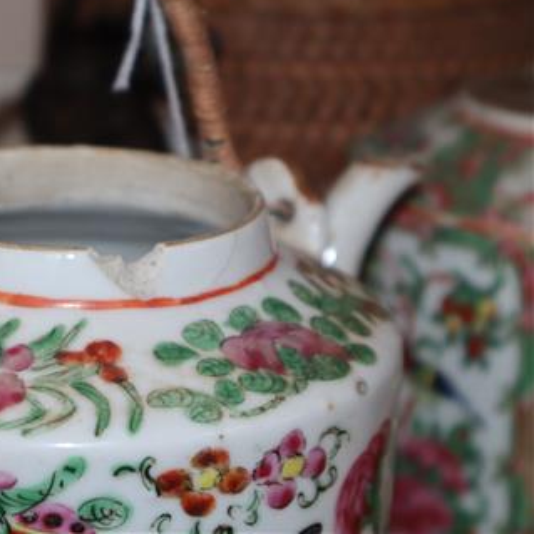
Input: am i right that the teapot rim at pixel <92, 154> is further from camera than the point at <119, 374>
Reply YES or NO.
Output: YES
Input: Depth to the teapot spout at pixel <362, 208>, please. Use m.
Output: 0.38 meters.
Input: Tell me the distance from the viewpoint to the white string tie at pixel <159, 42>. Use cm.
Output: Its depth is about 38 centimeters.
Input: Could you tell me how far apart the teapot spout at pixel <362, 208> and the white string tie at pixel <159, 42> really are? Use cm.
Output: Estimated: 5 centimeters.
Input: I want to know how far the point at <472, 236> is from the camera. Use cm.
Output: Maybe 41 centimeters.
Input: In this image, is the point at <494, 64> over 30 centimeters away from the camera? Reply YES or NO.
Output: YES
